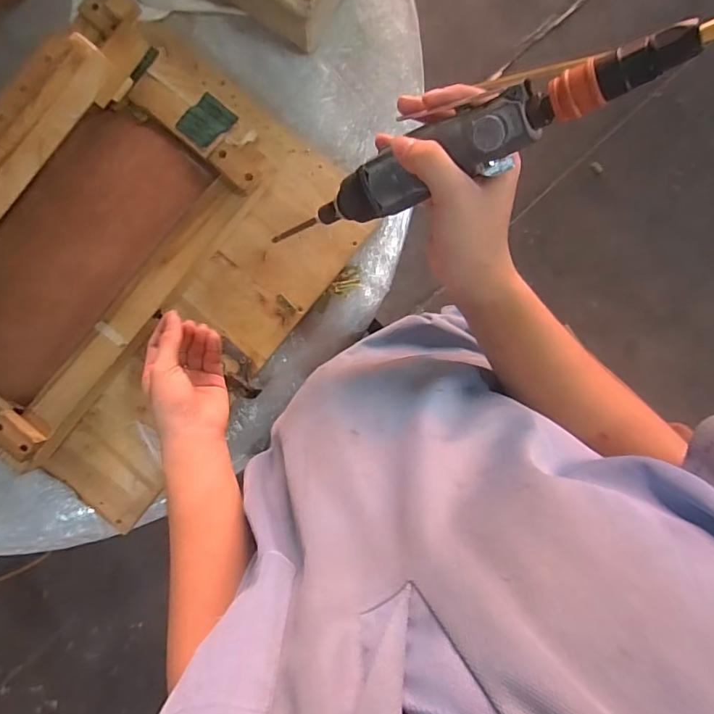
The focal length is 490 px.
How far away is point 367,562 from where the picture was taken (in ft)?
0.766

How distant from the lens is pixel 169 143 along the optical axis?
1.856ft

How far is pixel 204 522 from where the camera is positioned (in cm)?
44.2

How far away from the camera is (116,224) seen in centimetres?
55.7

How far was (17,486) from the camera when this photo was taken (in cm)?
64.6

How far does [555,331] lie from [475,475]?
0.154m

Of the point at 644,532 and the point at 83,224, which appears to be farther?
the point at 83,224

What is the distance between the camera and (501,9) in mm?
1408

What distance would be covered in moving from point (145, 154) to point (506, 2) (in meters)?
1.339

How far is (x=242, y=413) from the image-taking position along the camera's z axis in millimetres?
653

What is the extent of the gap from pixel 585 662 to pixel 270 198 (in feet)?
1.902

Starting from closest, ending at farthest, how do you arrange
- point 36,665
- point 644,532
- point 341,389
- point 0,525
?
point 644,532
point 341,389
point 0,525
point 36,665

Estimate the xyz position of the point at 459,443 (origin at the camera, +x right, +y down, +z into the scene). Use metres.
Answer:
(0.061, 0.051, 0.298)

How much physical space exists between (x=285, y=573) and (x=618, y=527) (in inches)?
6.08

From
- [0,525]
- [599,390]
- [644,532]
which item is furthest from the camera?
[0,525]

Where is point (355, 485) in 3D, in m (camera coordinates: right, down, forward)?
(-0.001, 0.075, 0.293)

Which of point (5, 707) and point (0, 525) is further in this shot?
point (5, 707)

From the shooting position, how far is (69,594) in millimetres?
1452

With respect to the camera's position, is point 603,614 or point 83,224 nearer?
point 603,614

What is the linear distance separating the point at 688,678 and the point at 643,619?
0.060 feet

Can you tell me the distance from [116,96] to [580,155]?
1287 millimetres

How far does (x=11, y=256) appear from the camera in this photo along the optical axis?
1.817 ft

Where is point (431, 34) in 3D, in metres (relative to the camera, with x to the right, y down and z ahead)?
(0.215, -0.932, 1.397)
